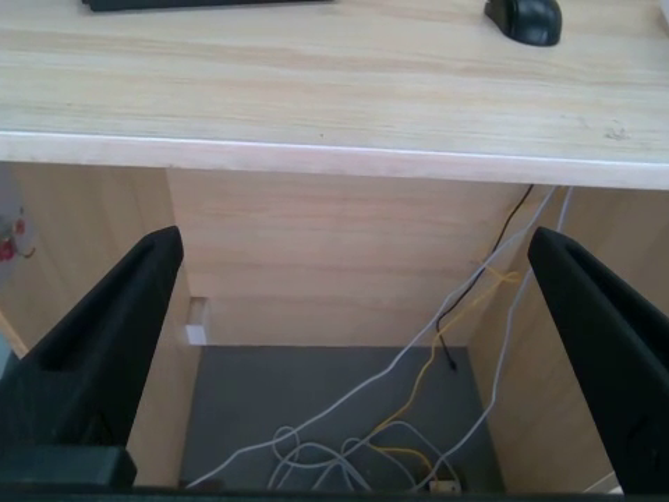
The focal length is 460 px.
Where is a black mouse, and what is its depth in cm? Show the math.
Position in the image: (531, 27)
Edges: (496, 23), (560, 23)
Apparent span = 560 − 496 = 64 px
Real span ≈ 5.3 cm
Depth = focal length × real span / apparent span = 460 × 5.3 / 64 = 38.1 cm
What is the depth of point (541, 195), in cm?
86.9
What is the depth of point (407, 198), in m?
0.89
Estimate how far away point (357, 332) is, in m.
1.22
